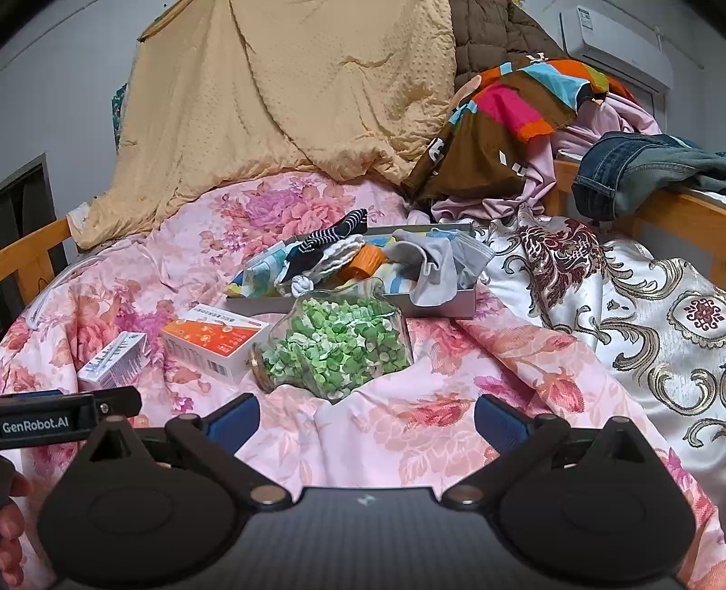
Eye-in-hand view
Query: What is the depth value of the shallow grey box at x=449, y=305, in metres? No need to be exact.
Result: About 0.38 metres.
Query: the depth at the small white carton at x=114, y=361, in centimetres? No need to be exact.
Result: About 32 centimetres.
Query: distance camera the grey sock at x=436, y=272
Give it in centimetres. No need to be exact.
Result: About 37 centimetres.
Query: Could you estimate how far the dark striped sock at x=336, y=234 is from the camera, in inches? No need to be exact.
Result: About 17 inches.
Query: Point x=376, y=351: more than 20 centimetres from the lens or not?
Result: Yep.
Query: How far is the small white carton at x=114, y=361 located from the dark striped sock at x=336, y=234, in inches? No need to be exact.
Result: About 13 inches.
